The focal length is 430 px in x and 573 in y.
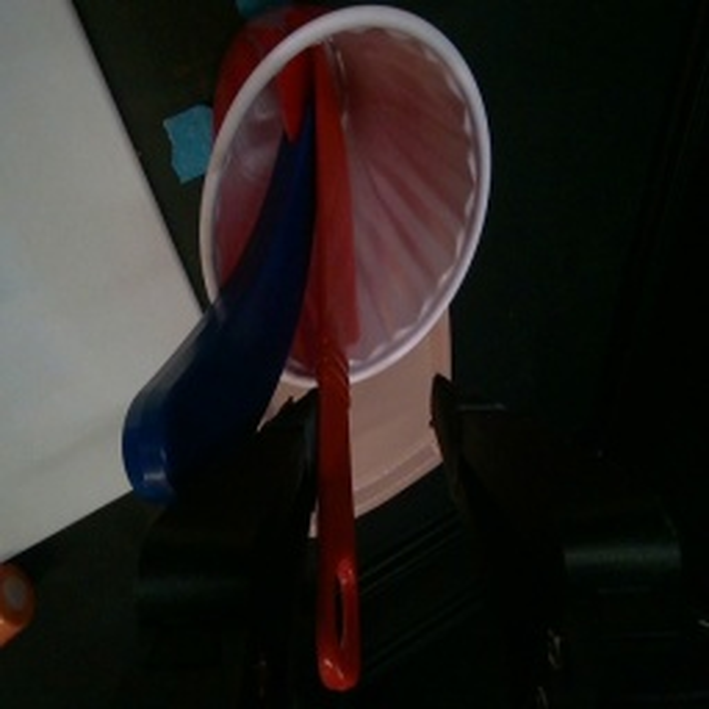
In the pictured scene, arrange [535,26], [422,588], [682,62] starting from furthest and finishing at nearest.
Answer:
[422,588] → [682,62] → [535,26]

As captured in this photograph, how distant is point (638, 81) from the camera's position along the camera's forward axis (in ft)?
1.005

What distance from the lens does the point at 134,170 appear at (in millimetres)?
209

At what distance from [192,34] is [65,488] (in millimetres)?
228

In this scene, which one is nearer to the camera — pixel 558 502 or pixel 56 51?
pixel 558 502

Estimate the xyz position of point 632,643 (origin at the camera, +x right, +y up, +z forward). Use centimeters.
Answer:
(4.2, -3.3, 6.6)

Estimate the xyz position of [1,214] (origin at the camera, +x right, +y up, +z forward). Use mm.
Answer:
(-165, 49, 198)

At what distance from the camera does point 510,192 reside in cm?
30.9

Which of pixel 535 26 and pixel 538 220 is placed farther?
pixel 538 220

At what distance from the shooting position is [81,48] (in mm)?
180

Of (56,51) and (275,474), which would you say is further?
(56,51)

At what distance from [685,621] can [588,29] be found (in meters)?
0.290

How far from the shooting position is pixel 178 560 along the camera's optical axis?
0.071m

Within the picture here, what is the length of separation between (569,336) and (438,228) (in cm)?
30.8

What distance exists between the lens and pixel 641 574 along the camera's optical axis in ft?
0.232

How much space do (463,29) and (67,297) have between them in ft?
0.792

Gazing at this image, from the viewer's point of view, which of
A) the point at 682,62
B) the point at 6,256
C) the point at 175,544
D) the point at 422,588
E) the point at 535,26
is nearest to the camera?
the point at 175,544

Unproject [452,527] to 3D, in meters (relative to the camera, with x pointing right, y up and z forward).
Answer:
(0.107, -0.145, 0.486)

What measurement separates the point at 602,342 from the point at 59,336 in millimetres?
468

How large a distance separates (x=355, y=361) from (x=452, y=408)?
0.059m

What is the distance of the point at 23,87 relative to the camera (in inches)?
7.07

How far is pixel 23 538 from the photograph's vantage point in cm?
28.6

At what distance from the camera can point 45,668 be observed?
14.01 inches
